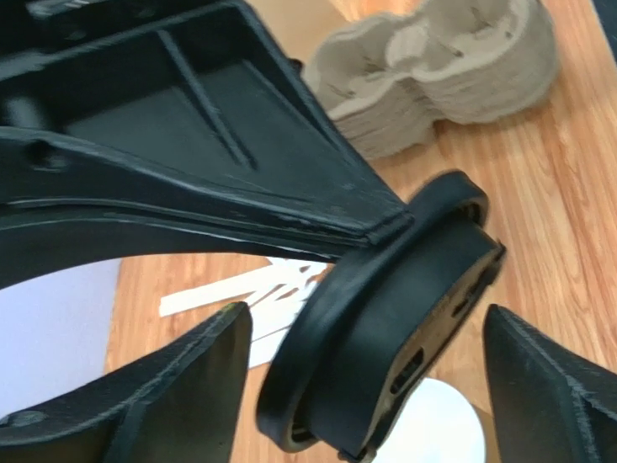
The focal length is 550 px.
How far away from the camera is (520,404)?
0.357 ft

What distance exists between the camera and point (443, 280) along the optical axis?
0.115m

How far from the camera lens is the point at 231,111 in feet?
0.481

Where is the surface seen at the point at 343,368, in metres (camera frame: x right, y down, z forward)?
(0.008, 0.029, 0.116)

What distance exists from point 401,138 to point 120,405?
0.437 m

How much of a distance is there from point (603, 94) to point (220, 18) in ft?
1.254

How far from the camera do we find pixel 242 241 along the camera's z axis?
139 mm

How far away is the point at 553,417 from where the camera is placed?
0.292 ft

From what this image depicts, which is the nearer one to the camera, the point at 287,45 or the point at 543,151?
the point at 543,151

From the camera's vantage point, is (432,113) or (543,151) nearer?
(543,151)

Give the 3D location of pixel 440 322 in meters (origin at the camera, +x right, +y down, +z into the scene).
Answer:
(0.032, 0.022, 0.127)

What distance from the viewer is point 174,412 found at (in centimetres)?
9.5

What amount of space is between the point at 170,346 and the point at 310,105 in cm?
6.9

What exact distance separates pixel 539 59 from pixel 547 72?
1.7cm

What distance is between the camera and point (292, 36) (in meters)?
0.666

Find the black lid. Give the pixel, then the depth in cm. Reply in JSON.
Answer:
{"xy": [380, 325], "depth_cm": 11.3}

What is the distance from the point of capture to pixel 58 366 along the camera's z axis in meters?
0.729

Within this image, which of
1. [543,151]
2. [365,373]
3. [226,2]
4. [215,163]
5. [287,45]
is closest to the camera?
[365,373]
